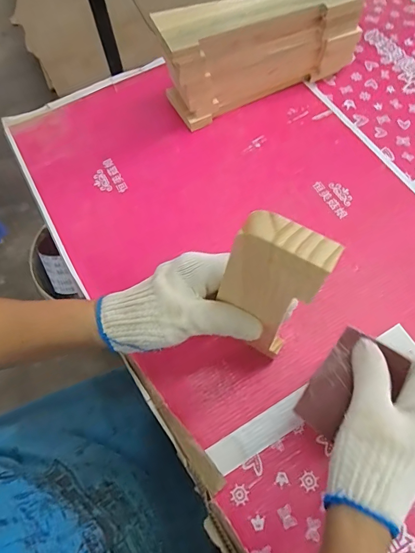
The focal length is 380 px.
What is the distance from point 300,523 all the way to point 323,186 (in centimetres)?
35.6

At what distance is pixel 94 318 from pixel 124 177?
24.6cm

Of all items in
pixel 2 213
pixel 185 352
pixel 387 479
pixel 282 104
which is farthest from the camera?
pixel 2 213

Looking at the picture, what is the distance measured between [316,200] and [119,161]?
26.2 centimetres

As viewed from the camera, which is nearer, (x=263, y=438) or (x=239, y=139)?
(x=263, y=438)

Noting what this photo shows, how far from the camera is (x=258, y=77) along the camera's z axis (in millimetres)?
489

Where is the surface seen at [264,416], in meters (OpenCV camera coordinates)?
(0.056, 0.136, 0.380)

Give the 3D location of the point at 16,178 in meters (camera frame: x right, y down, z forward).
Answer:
(-0.739, -0.381, 1.495)

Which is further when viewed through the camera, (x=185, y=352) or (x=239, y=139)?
(x=239, y=139)

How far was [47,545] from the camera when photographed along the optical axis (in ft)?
0.820

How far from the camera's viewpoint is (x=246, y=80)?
488 mm

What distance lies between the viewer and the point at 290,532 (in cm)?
34.4

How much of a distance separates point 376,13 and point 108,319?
2.053 ft

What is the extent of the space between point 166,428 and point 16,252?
3.822 feet

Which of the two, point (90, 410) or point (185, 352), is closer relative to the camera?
point (185, 352)

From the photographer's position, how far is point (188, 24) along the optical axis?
1.370 feet

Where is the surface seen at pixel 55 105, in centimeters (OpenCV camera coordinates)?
(-22.7, -25.7, 57.3)

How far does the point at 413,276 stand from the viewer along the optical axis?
16.93 inches

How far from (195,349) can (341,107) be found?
385mm

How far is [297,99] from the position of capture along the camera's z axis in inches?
20.77

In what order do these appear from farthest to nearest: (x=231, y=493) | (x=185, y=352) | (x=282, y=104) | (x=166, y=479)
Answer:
(x=282, y=104) → (x=166, y=479) → (x=185, y=352) → (x=231, y=493)

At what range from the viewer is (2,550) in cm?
20.8

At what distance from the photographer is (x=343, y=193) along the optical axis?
46.6cm
